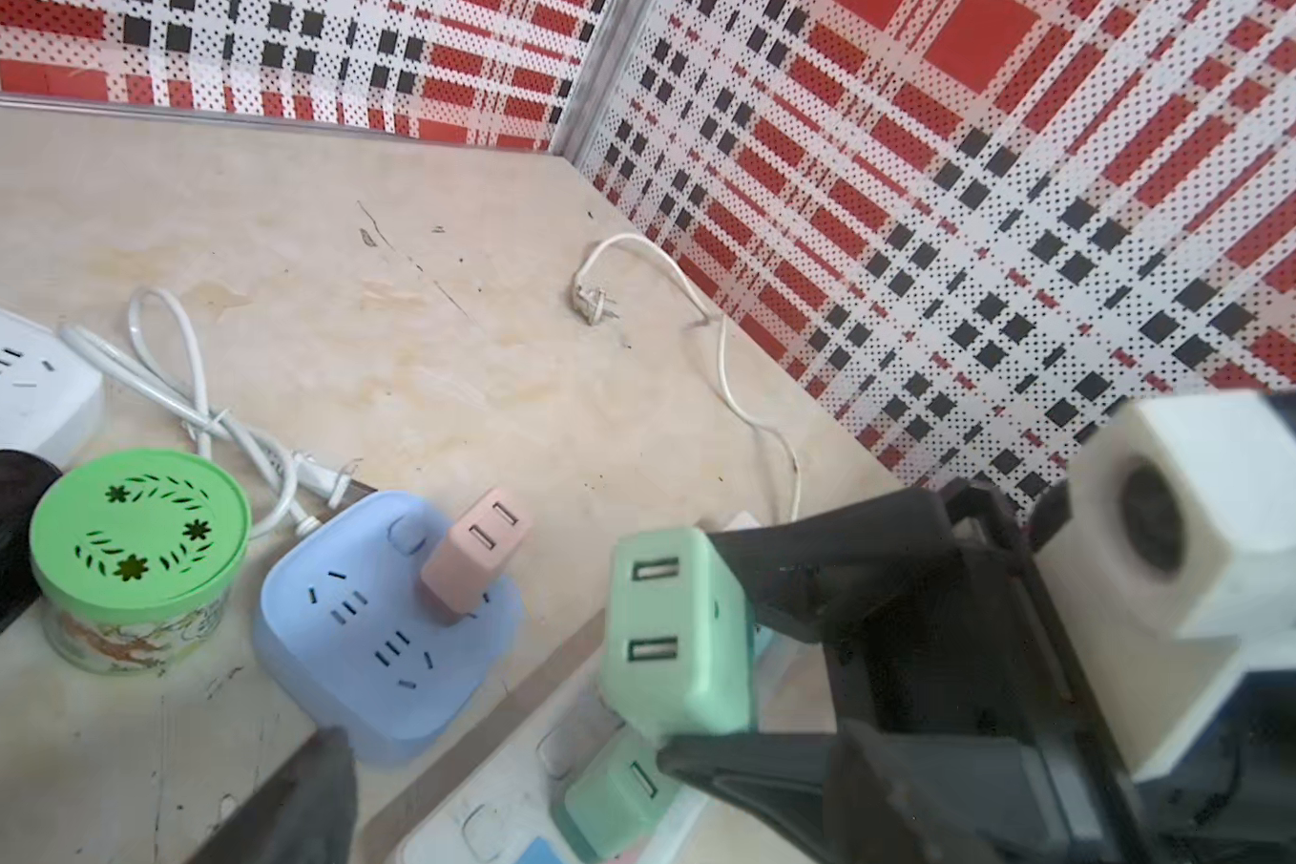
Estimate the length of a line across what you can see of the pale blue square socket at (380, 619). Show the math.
Actual size ≈ 9.9 cm
Edges: (302, 541), (467, 705)
Size in the image = √((467 − 302)² + (705 − 541)²) = 233 px
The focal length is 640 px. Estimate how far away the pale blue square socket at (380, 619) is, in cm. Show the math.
Distance from the camera = focal length × actual size ÷ size in the image = 640 × 9.9 ÷ 233 = 27.2 cm
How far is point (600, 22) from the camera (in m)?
0.813
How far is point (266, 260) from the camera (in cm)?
44.8
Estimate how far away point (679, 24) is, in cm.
78.1
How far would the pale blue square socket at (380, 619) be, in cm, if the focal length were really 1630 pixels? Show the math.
Distance from the camera = focal length × actual size ÷ size in the image = 1630 × 9.9 ÷ 233 = 69.3 cm
